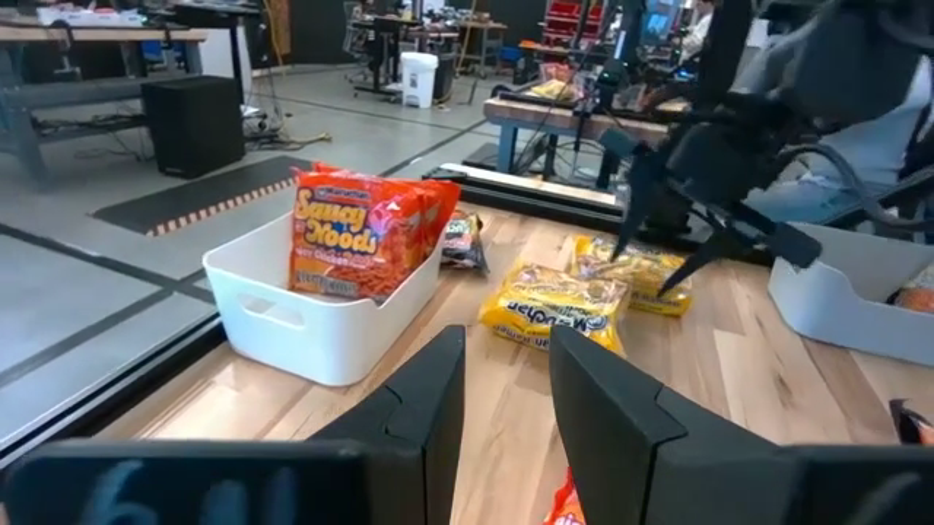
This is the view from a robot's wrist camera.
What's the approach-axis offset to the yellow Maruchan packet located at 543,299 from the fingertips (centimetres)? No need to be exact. 30 cm
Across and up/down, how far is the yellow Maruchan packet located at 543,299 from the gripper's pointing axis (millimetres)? right 56 mm, down 121 mm
